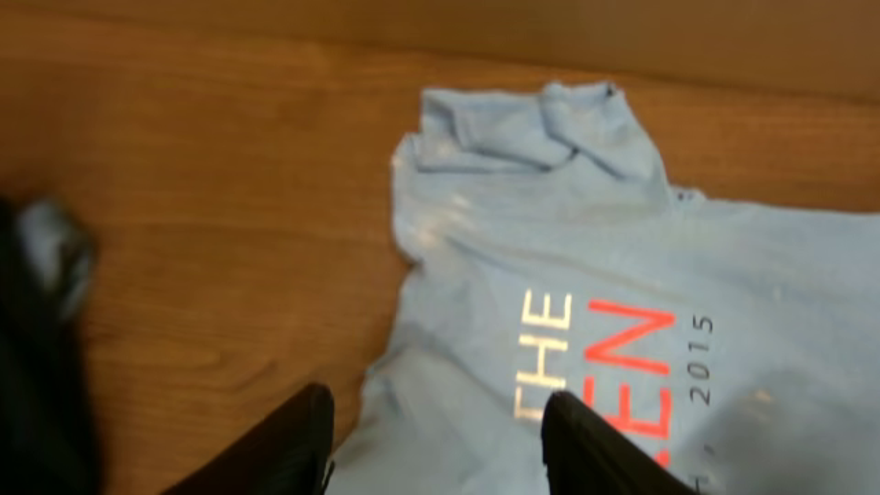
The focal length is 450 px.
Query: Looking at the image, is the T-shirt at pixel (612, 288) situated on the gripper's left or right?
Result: To grasp the T-shirt, the jaws have to slide right.
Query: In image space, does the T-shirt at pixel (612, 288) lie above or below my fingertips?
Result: In the 2D image, the T-shirt at pixel (612, 288) is above the fingertips.
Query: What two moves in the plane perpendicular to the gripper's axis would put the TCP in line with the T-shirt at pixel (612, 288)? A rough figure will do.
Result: The alignment correction needed for the T-shirt at pixel (612, 288) in gripper coordinates is 12 centimetres to the right and 9 centimetres down.
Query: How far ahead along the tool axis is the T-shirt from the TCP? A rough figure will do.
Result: For the fingertips to be even with the T-shirt, the arm must advance 20 centimetres.
